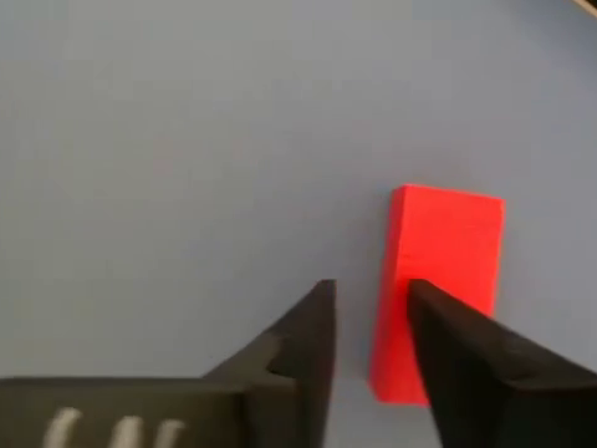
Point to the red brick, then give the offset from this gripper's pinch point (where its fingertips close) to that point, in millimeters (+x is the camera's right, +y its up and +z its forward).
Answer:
(449, 244), offset (18, 14, -9)

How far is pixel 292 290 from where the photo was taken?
11.2 centimetres

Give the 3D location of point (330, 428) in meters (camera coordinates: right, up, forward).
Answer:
(0.009, -0.058, 0.112)

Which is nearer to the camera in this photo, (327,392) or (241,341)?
(327,392)

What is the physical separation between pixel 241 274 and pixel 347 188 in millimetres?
38

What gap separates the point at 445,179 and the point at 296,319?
0.213ft

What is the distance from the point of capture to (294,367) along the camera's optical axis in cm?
6.0

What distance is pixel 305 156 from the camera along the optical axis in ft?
0.37

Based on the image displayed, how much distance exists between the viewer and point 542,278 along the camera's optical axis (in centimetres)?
11.6

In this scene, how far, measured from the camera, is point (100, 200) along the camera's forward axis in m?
0.11

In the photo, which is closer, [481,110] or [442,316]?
[442,316]

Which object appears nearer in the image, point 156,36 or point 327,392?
point 327,392

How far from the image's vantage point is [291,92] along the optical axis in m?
0.11

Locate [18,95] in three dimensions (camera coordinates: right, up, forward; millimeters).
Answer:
(-72, 33, 109)

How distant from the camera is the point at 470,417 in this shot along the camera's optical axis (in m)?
0.07

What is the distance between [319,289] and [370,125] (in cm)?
5.0

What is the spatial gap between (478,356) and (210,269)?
72 mm

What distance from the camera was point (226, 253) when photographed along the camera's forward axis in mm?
111
